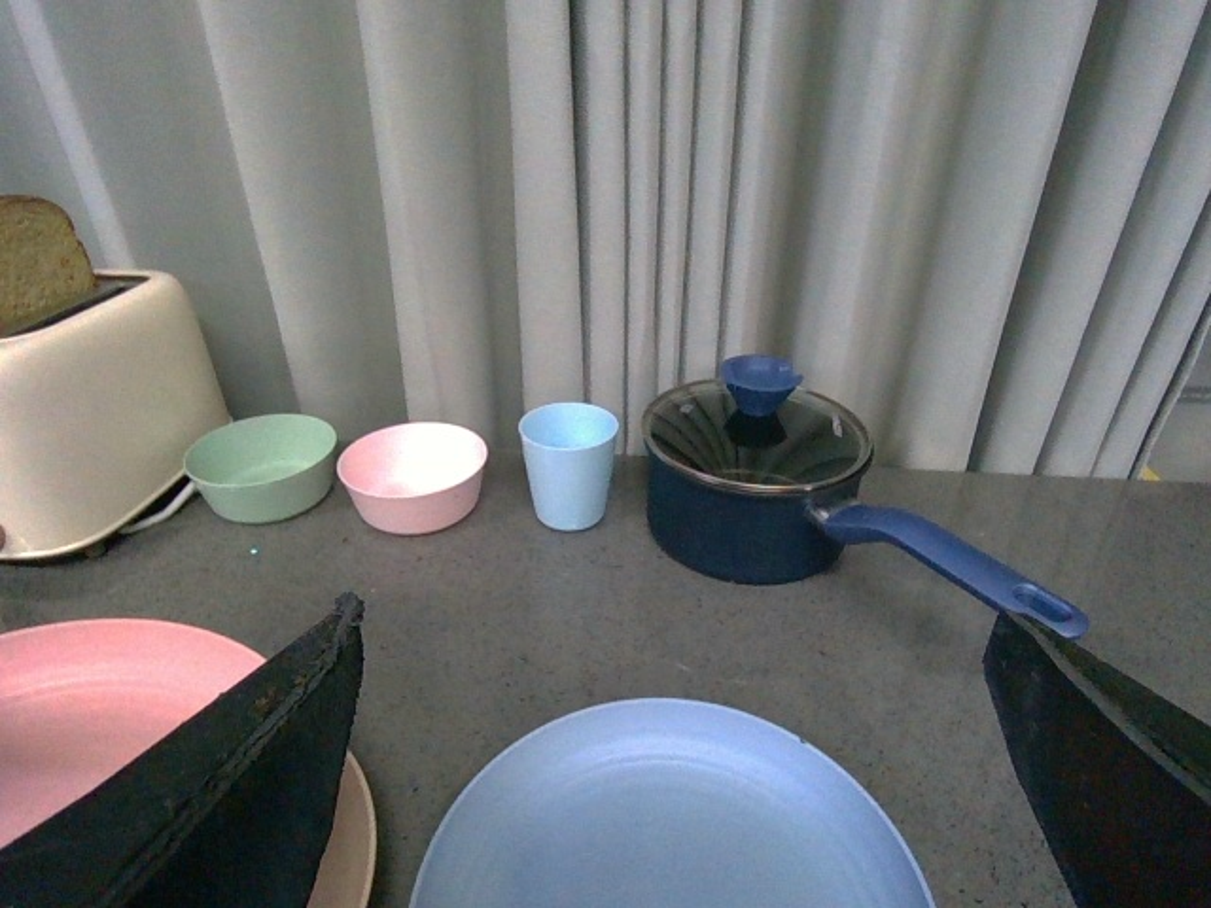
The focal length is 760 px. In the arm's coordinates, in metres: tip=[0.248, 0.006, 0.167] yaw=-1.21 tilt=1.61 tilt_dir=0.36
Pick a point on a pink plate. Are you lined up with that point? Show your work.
Pink plate: pixel (95, 719)
Where the gripper would land if it went straight down: below the picture
Offset right in the picture ≈ -0.291 m
Offset up in the picture ≈ 0.214 m
Picture right, in the arm's axes = (cos(yaw), sin(yaw)) = (cos(-1.21), sin(-1.21)) = (0.353, -0.936)
Picture up, in the arm's axes = (-sin(yaw), cos(yaw)) = (0.936, 0.353)
Move = offset right * picture right + offset up * picture up = -0.291 * (0.353, -0.936) + 0.214 * (0.936, 0.353) = (0.098, 0.348) m
New position = tip + move = (0.248, 0.006) + (0.098, 0.348) = (0.346, 0.354) m
Length of the move = sqrt(0.098^2 + 0.348^2) = 0.362 m
Lined up (within 0.02 m)? 0.362 >= 0.02, so no
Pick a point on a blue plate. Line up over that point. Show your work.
Blue plate: pixel (663, 816)
Where the gripper would land if it went straight down: below the picture
Offset right in the picture ≈ 0.012 m
Offset up in the picture ≈ 0.172 m
Picture right, in the arm's axes = (cos(yaw), sin(yaw)) = (cos(-1.21), sin(-1.21)) = (0.353, -0.936)
Picture up, in the arm's axes = (-sin(yaw), cos(yaw)) = (0.936, 0.353)
Move = offset right * picture right + offset up * picture up = 0.012 * (0.353, -0.936) + 0.172 * (0.936, 0.353) = (0.165, 0.049) m
New position = tip + move = (0.248, 0.006) + (0.165, 0.049) = (0.413, 0.055) m
Length of the move = sqrt(0.165^2 + 0.049^2) = 0.172 m
Lined up already (within 0.02 m)? 0.172 >= 0.02, so no
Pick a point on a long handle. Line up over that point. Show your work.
Long handle: pixel (956, 560)
Where the gripper would land if it went straight down: below the picture
Offset right in the picture ≈ 0.179 m
Offset up in the picture ≈ 0.263 m
Picture right, in the arm's axes = (cos(yaw), sin(yaw)) = (cos(-1.21), sin(-1.21)) = (0.353, -0.936)
Picture up, in the arm's axes = (-sin(yaw), cos(yaw)) = (0.936, 0.353)
Move = offset right * picture right + offset up * picture up = 0.179 * (0.353, -0.936) + 0.263 * (0.936, 0.353) = (0.309, -0.075) m
New position = tip + move = (0.248, 0.006) + (0.309, -0.075) = (0.557, -0.069) m
Length of the move = sqrt(0.309^2 + (-0.075)^2) = 0.318 m
Lined up already (within 0.02 m)? 0.318 >= 0.02, so no
